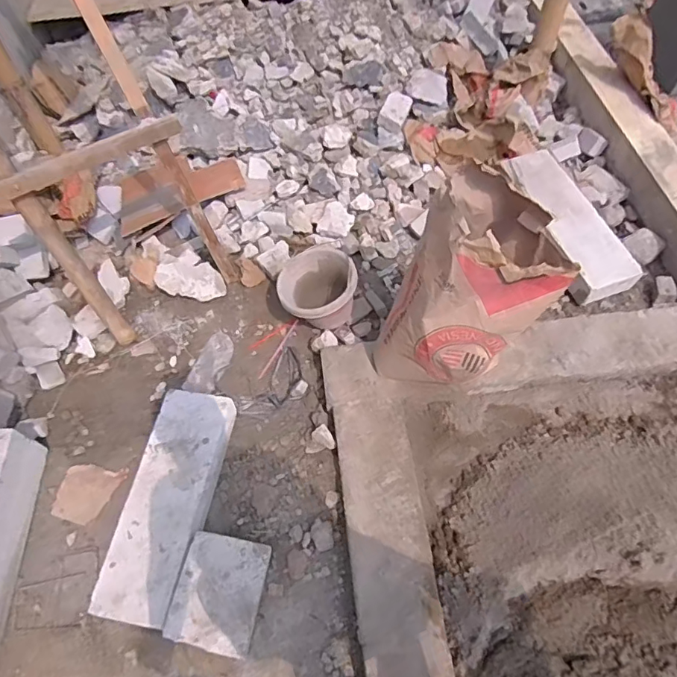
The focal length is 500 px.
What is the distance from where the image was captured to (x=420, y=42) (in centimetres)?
216.8

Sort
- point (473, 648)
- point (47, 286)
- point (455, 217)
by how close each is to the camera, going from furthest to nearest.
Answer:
point (47, 286)
point (473, 648)
point (455, 217)

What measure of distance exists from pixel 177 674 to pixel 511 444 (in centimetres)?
106.8

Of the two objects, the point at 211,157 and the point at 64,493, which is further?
the point at 211,157

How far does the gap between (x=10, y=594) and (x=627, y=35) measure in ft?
8.802

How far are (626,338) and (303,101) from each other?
1.472 m

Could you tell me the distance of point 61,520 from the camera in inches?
54.58

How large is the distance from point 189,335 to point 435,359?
33.48 inches

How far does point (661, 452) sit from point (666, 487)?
0.529ft

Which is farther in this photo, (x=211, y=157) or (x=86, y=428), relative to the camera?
(x=211, y=157)

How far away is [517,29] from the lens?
2248mm

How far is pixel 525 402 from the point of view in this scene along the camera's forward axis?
1.501 meters

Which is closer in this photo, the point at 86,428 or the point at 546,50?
the point at 86,428

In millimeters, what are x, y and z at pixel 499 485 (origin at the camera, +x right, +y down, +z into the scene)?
(443, 404, 1364)

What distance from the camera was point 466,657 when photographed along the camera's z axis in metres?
1.131

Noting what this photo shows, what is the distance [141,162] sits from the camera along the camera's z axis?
2016 millimetres

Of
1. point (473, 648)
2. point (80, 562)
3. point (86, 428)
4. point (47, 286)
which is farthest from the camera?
point (47, 286)

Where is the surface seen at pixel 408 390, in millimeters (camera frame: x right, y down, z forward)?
(208, 155, 1480)

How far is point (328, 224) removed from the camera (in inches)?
70.79

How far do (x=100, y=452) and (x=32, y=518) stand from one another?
233 millimetres

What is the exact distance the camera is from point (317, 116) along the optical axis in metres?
1.988

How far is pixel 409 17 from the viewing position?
2.216m

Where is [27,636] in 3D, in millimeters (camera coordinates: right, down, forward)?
(-780, 746, 1241)
